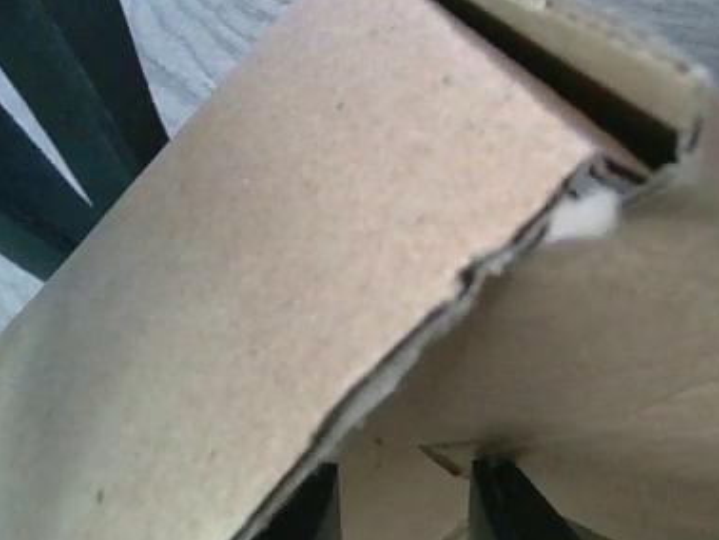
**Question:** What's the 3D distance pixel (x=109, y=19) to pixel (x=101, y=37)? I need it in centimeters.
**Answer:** I get 0.3 centimeters.

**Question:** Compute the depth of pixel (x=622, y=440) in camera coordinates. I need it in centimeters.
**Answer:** Estimated at 7.6 centimeters.

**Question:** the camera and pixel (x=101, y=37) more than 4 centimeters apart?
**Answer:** Yes

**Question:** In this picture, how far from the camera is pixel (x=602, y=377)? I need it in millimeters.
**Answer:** I'd say 63 millimeters.

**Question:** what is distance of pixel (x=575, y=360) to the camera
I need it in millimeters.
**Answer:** The depth is 61 millimeters.

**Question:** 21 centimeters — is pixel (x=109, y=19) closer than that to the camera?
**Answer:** Yes

